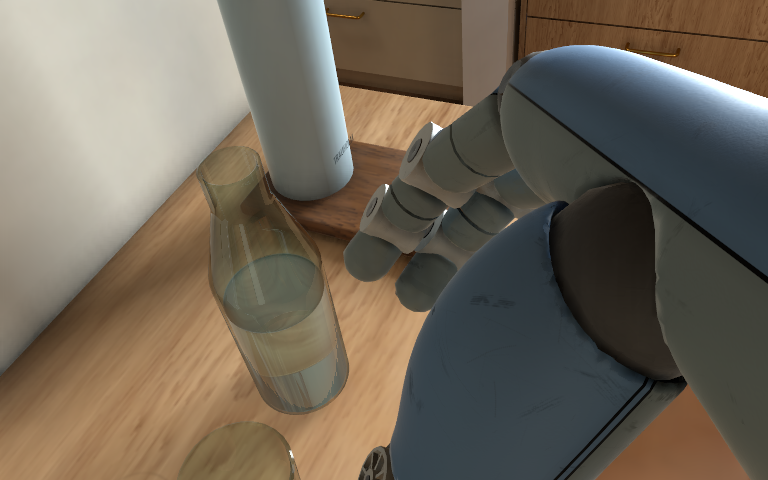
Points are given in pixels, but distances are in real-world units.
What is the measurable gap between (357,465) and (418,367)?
14.49 inches

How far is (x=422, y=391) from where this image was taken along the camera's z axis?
133 millimetres

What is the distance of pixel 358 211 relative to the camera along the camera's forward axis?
643 millimetres

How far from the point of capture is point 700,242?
3.73 inches

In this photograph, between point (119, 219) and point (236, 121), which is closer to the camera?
point (119, 219)

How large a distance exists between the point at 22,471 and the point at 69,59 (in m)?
0.347

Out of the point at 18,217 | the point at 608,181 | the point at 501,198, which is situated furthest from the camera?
the point at 18,217

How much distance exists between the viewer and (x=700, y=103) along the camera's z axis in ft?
0.377

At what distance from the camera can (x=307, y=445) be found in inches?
19.27

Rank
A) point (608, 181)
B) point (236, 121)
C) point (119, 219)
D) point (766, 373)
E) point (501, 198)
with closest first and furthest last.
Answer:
point (766, 373), point (608, 181), point (501, 198), point (119, 219), point (236, 121)

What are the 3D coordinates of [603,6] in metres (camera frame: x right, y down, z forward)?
(0.635, -0.675, 1.832)

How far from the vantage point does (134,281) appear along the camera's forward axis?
630 mm

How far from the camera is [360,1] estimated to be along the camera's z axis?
7.116ft

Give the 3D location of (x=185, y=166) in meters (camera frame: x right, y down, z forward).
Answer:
(-0.230, -0.085, 0.733)

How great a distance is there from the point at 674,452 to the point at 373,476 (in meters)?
1.433

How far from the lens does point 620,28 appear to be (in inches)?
73.09

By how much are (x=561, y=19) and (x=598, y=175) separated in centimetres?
197.2

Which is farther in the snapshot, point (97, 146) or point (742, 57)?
point (742, 57)

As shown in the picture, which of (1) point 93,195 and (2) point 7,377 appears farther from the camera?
(1) point 93,195

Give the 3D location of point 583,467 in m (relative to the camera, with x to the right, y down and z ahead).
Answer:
(0.039, 0.044, 0.123)

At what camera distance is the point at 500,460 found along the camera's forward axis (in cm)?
12.3

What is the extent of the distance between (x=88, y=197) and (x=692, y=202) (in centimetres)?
61.6
